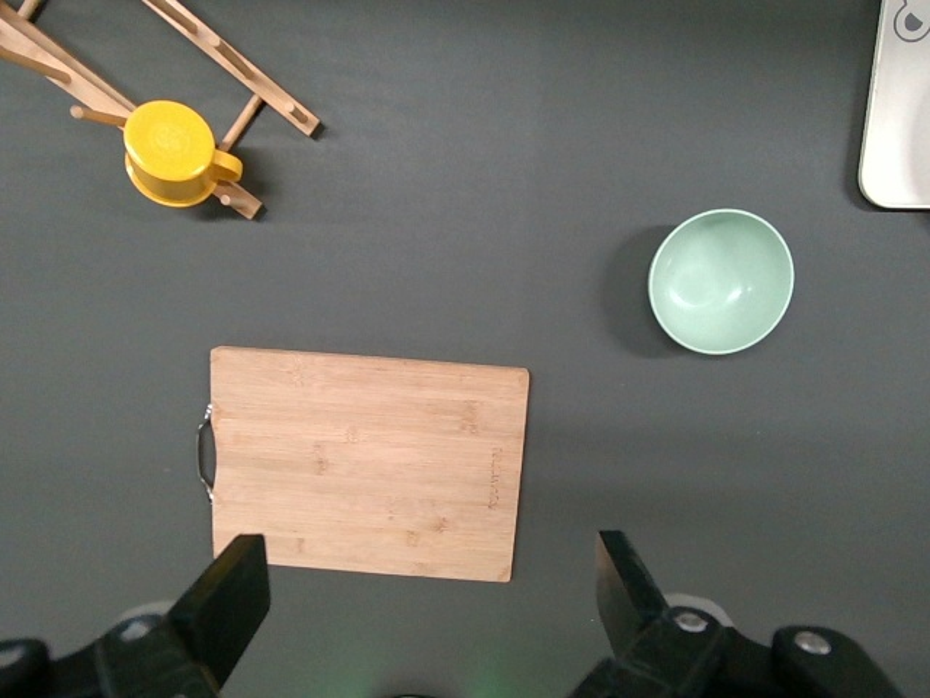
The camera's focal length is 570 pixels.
**what's the side-to-side gap from the fingers to the board at (365,463)**
4.0 inches left

**What's the along-axis gap between the gripper tips and the board at (365,463)?**
16.8 inches

